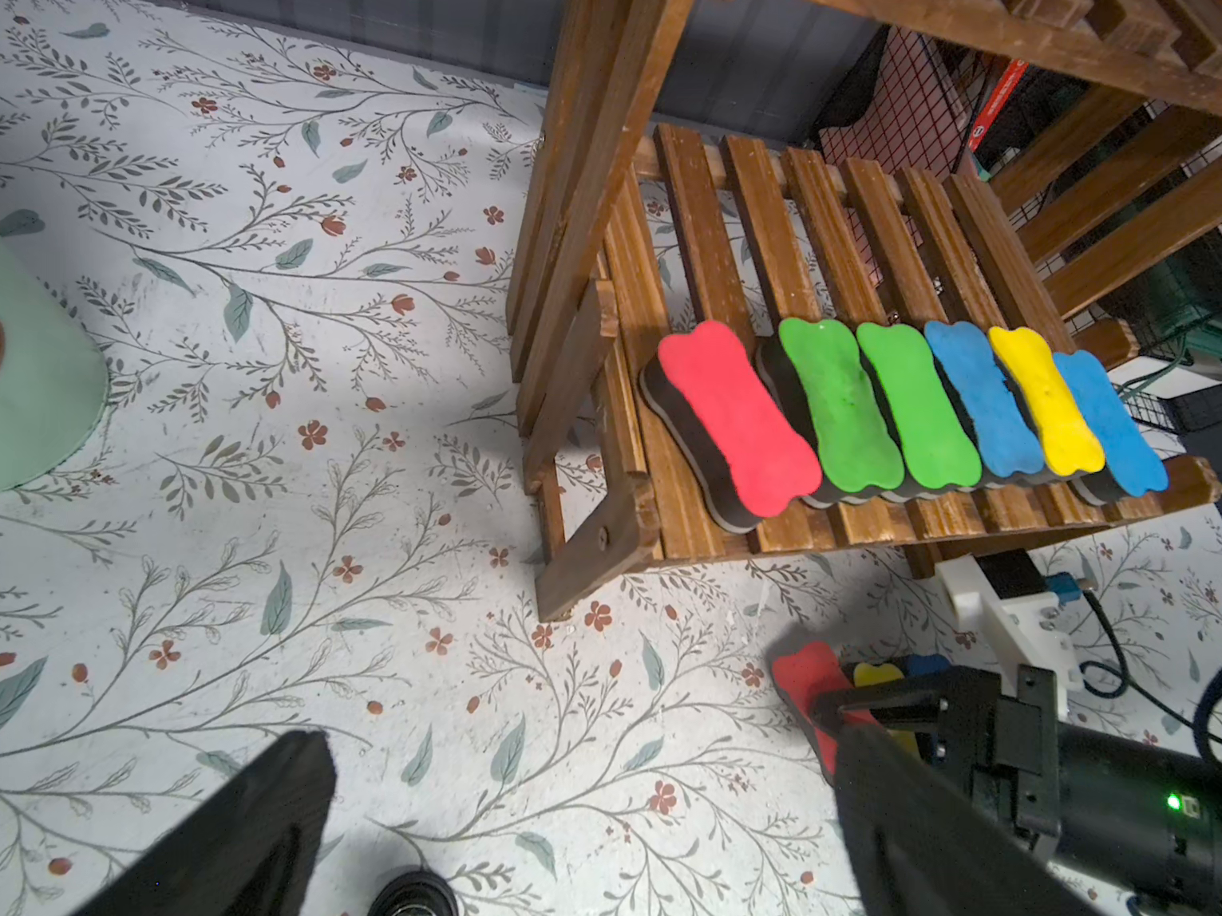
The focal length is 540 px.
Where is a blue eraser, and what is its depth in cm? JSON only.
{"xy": [961, 346], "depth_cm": 24.2}
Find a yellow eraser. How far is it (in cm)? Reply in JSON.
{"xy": [1073, 449], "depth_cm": 23.5}
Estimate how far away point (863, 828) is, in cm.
8.7
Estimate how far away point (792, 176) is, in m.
0.294
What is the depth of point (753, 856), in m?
0.293
